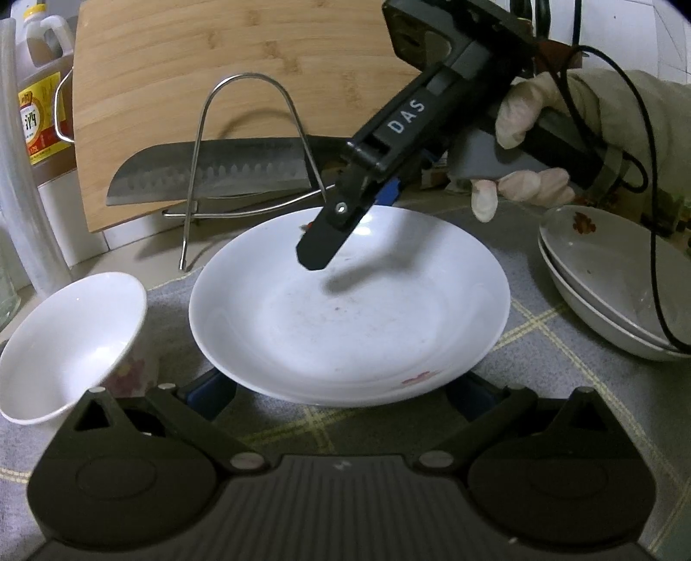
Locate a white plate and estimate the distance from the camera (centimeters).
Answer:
(350, 303), 19.2 centimeters

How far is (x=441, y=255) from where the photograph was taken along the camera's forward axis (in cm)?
19.5

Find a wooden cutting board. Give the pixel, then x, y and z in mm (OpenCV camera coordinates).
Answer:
[216,64], at (-109, -193, 212)

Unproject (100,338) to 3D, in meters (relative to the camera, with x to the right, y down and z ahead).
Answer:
(-0.149, 0.032, 0.155)

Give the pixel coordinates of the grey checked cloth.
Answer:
[539, 389]

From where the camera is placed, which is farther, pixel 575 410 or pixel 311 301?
pixel 311 301

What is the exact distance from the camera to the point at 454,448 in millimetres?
64

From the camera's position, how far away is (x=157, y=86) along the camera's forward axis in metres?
0.20

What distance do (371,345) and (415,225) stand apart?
9.4 cm

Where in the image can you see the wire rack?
(250,75)

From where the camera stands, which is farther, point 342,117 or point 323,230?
point 342,117

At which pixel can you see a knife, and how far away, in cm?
[207,177], 23.3 cm

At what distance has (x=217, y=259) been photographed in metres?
0.18

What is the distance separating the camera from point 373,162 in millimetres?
112

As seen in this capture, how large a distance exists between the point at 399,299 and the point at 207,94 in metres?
0.23

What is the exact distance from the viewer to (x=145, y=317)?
12.5 centimetres

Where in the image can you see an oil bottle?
(40, 108)

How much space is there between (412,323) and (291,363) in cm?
6.9

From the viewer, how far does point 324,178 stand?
27.1 cm

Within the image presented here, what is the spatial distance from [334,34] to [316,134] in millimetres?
113

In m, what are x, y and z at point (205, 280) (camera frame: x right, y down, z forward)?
(-0.077, -0.004, 0.169)

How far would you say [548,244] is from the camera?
0.18m

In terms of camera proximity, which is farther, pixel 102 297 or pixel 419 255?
pixel 419 255
